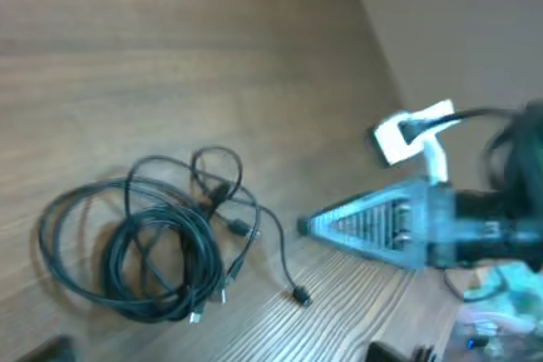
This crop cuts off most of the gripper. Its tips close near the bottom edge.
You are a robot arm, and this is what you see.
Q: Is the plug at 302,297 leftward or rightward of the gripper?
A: right
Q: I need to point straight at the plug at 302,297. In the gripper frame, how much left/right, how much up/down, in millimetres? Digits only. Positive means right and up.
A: 87, -206
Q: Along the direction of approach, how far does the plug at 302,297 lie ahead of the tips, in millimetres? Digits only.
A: 291
